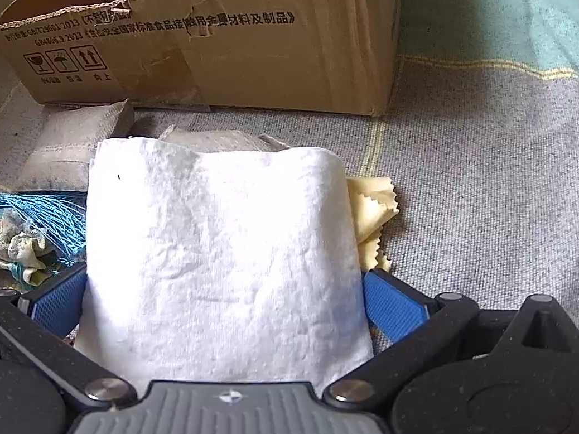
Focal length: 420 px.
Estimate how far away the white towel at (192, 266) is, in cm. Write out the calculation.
True span ≈ 9.9 cm
Edge pixels: (87, 266), (358, 266)
Apparent span = 358 − 87 = 271 px
Distance from the camera = focal length × true span / apparent span = 420 × 9.9 / 271 = 15.3 cm
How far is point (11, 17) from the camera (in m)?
0.262
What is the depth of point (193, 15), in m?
0.182
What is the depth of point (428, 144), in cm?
18.5
